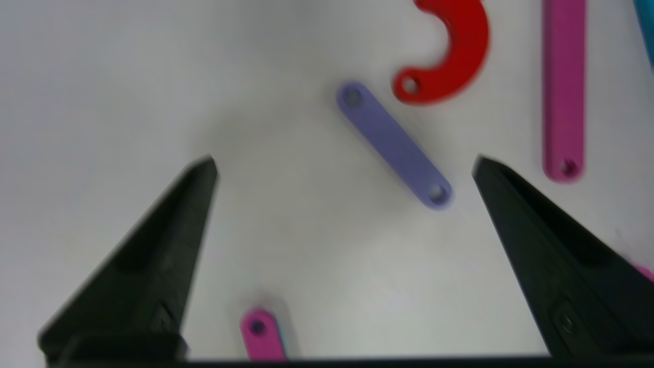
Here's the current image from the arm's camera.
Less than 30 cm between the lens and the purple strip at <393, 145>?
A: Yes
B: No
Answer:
A
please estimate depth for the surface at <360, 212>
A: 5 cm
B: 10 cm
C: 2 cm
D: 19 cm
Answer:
D
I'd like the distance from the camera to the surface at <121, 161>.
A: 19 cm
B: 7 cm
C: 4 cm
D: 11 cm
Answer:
A
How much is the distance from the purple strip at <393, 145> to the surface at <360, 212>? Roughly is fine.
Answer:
4 cm
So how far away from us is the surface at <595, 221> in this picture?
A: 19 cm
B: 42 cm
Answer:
A
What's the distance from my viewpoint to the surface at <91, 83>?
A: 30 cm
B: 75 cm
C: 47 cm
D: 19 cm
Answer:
D
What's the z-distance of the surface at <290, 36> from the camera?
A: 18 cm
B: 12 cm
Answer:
A
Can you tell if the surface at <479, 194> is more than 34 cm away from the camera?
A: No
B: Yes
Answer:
A
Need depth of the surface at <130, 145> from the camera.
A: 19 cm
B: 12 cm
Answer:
A
